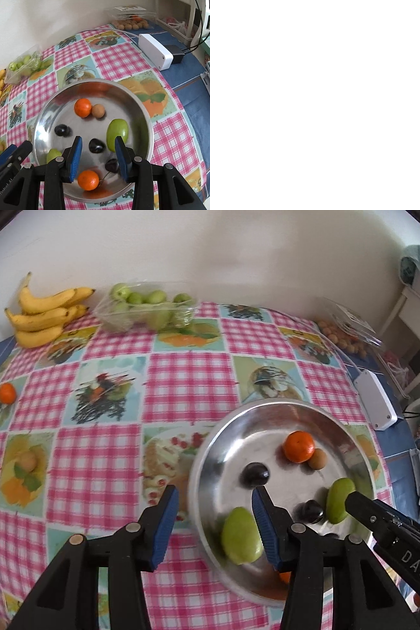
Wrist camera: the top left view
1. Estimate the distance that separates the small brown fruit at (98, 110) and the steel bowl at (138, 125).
Approximately 7.7 centimeters.
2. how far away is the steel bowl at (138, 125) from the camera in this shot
Approximately 17.7 centimeters.
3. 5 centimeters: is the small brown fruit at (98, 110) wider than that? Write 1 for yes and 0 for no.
0
